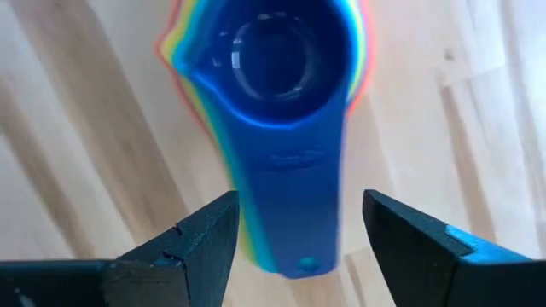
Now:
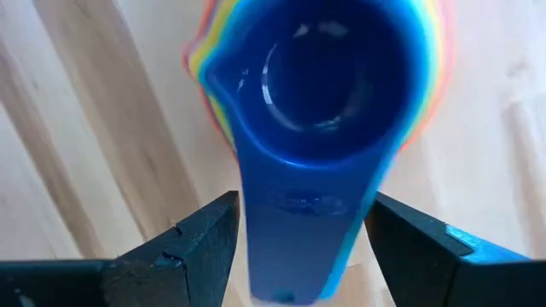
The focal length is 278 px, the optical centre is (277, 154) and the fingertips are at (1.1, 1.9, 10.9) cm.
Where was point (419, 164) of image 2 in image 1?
[369, 139]
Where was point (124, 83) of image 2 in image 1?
[100, 76]
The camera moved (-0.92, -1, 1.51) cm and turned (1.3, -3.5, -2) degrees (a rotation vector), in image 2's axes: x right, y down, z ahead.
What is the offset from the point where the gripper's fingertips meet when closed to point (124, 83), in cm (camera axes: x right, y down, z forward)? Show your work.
In image 1: (100, 76)
Lens distortion: small
Corrected for the turn = (100, 76) rotated by (-1.3, 3.5, 2) degrees = (127, 80)
Parallax in x = 127 - 124 = 3 px, too small to triangulate
Depth ≈ 15.5 cm
Right of the camera = (x - centre x) * depth / focal length = (124 - 277) * 15.5 / 278 = -8.5 cm
Down from the camera = (y - centre y) * depth / focal length = (83 - 154) * 15.5 / 278 = -4.0 cm
From the fingertips = (right, down, depth) - fingertips = (-8.5, -4.0, 15.5) - (1.1, 1.9, 10.9) = (-9.6, -5.9, 4.6) cm
Between the fingers? no
